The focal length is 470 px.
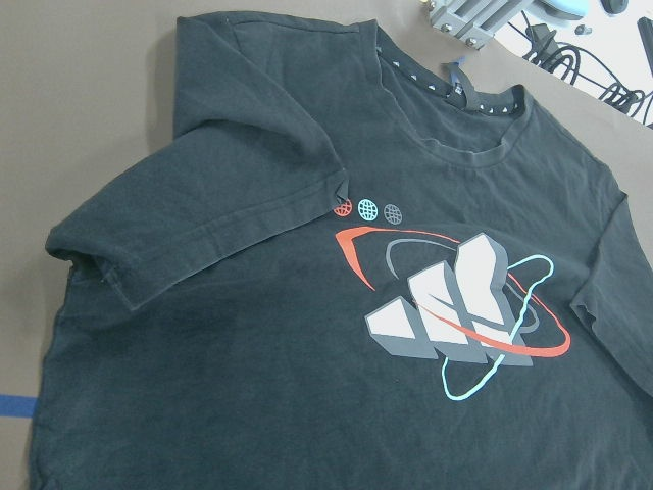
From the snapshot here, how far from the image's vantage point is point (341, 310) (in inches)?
13.02

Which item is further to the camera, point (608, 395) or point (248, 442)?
point (608, 395)

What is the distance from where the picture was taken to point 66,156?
27.8 centimetres

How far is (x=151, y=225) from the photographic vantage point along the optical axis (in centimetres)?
25.3

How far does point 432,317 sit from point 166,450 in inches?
8.26

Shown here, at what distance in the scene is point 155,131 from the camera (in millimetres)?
310

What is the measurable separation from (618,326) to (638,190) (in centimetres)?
21.5

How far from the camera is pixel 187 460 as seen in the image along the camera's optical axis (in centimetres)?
26.0

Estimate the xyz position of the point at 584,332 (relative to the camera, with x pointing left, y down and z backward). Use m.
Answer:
(-0.244, 0.080, -0.449)

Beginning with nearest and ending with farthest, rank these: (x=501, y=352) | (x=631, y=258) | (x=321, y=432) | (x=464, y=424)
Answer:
(x=321, y=432) < (x=464, y=424) < (x=501, y=352) < (x=631, y=258)

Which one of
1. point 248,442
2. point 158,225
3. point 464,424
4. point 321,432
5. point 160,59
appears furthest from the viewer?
point 464,424

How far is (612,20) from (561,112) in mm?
525

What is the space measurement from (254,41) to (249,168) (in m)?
0.11

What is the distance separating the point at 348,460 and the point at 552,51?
617 mm

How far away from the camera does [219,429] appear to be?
272 mm

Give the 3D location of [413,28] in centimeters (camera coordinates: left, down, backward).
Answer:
(-8.3, -21.0, -45.4)

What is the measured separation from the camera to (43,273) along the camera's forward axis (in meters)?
0.26

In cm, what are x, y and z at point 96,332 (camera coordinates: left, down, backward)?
(12.3, 4.5, -25.4)

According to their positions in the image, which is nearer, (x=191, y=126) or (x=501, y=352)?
(x=191, y=126)

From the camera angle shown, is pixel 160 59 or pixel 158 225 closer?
pixel 158 225

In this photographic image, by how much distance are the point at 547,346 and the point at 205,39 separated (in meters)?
0.37

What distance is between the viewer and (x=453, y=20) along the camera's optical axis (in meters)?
0.45

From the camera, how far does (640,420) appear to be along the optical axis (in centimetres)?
44.9
